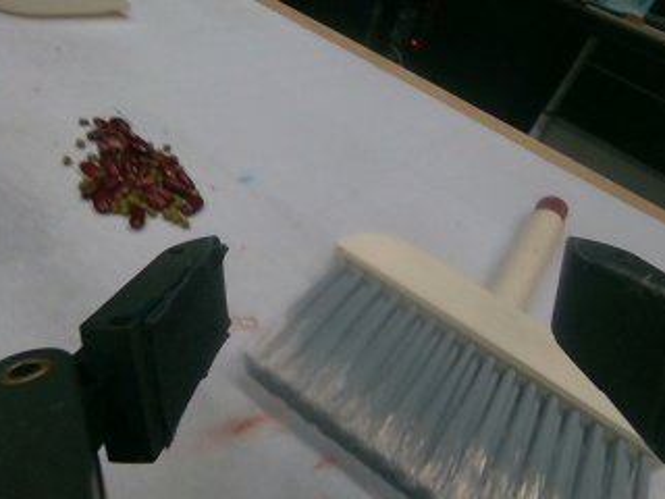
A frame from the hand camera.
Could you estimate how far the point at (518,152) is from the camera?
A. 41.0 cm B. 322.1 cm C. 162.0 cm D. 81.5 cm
A
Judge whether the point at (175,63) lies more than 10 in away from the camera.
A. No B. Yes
B
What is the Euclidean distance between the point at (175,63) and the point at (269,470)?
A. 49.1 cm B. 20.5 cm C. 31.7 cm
C
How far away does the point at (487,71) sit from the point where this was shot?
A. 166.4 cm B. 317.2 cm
A
